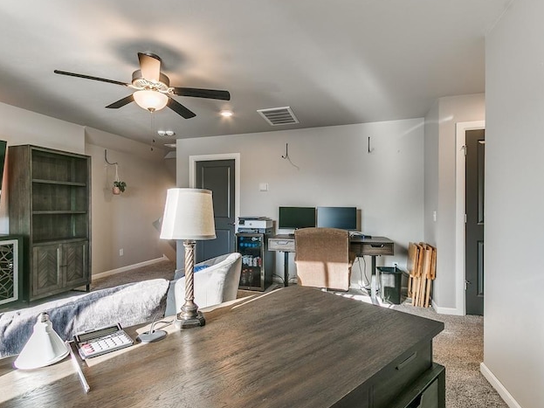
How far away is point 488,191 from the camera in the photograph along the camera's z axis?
82.7 inches

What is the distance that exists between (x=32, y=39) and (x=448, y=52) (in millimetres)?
3111

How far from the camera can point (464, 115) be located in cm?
326

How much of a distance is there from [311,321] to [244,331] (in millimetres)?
277

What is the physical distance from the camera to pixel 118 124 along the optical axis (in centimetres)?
441

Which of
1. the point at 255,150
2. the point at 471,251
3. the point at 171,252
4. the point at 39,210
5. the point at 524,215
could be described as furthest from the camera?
the point at 171,252

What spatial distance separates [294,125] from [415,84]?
1784mm

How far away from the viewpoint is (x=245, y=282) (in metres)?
4.48

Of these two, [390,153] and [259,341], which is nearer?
[259,341]

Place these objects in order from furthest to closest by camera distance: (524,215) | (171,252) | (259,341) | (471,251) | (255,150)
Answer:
(171,252) → (255,150) → (471,251) → (524,215) → (259,341)

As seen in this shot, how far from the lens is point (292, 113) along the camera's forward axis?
384 cm

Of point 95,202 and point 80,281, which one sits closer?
point 80,281

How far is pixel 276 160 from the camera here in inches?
188

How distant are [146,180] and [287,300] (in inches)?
217

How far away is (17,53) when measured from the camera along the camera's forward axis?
2394mm

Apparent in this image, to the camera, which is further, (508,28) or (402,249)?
(402,249)

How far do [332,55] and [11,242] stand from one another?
3.93 metres

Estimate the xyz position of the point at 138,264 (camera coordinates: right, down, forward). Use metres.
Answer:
(-2.61, 1.18, 5.95)

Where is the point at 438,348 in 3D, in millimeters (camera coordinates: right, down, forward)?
(1387, 1197, 2545)

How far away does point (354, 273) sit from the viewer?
435 centimetres

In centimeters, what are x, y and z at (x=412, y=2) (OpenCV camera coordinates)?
(82, -118, 179)

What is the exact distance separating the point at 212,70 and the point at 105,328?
2.25 metres

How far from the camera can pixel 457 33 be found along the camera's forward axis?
6.93 feet
